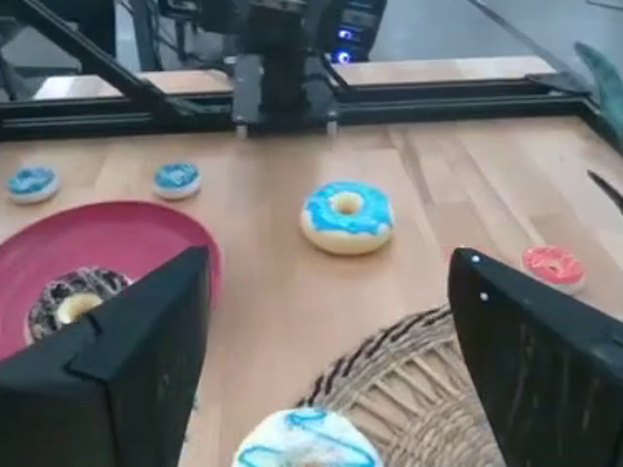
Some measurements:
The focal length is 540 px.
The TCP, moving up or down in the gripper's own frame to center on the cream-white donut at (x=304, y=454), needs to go 18 cm down.
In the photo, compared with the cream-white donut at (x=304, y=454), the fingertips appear higher.
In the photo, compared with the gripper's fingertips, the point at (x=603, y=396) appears lower.
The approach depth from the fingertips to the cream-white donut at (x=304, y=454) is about 13 cm.
